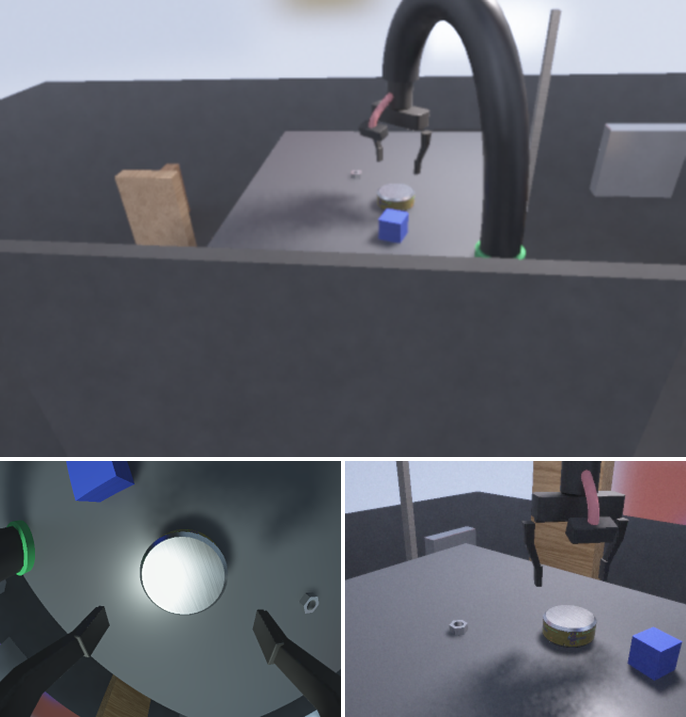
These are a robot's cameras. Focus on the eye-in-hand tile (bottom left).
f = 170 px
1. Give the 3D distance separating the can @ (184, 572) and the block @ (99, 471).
12.0 centimetres.
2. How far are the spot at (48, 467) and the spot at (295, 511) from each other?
33.4 centimetres.
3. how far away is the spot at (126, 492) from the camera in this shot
15.9 centimetres.
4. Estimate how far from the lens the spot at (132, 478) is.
14.9 centimetres.
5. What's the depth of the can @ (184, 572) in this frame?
15.1 centimetres.
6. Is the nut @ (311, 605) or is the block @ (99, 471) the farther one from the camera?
The nut.
